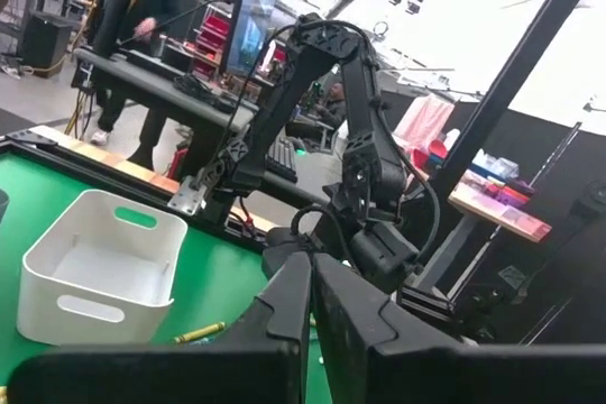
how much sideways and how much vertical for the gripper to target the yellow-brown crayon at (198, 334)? Left: 10.8 centimetres, down: 23.9 centimetres
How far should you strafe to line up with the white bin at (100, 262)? Left: 24.5 centimetres
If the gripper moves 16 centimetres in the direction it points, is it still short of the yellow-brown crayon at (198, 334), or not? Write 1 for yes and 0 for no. 1
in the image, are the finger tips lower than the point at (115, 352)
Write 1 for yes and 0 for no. 0
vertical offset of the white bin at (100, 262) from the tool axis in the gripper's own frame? Down: 17.5 centimetres
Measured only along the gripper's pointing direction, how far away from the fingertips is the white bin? ~32.1 centimetres
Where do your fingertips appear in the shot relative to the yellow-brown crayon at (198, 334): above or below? Above
